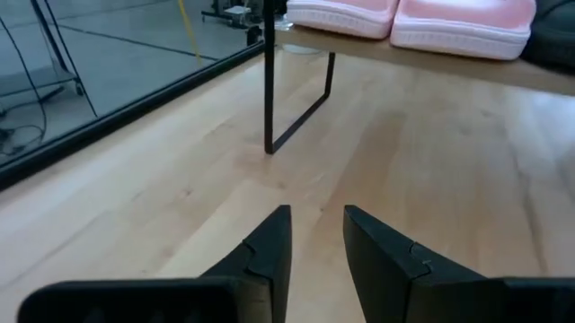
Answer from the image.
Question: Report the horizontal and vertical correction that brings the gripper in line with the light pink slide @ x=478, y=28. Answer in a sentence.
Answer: Shift 122 mm to the right and 76 mm up.

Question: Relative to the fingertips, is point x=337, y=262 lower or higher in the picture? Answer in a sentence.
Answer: In the picture, point x=337, y=262 appears lower than the fingertips.

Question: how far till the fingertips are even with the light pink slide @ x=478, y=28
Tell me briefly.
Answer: Estimated 127 mm.

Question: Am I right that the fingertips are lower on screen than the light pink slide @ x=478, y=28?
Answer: Yes.

